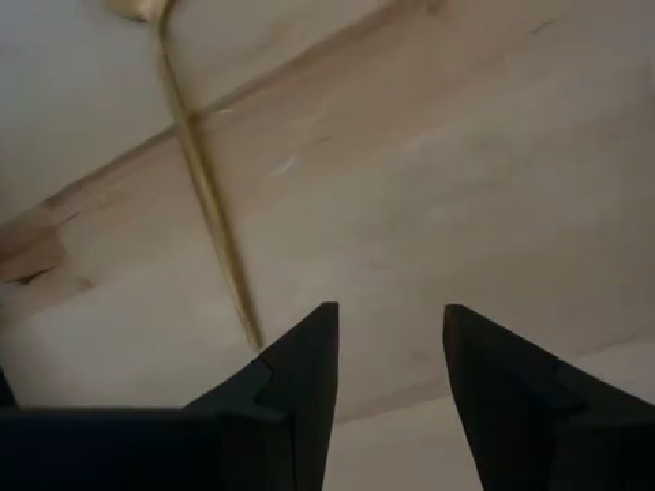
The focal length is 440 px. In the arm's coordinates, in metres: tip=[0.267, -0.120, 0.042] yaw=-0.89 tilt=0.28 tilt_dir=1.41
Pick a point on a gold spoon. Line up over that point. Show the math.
Gold spoon: at (201, 169)
Going straight down, the gripper lands at: (412, 280)
Error right in the picture ≈ -0.085 m
Error up in the picture ≈ 0.042 m
Picture right, in the arm's axes = (cos(yaw), sin(yaw)) = (cos(-0.89), sin(-0.89)) = (0.629, -0.777)
Picture up, in the arm's axes = (-sin(yaw), cos(yaw)) = (0.777, 0.629)
Move = error right × picture right + error up × picture up = -0.085 × (0.629, -0.777) + 0.042 × (0.777, 0.629) = (-0.021, 0.092) m
Target = tip + move = (0.267, -0.120) + (-0.021, 0.092) = (0.246, -0.028) m
Length of the move = √((-0.021)² + 0.092²) = 0.094 m
Already lined up (within 0.02 m)? 0.094 ≥ 0.02, so no
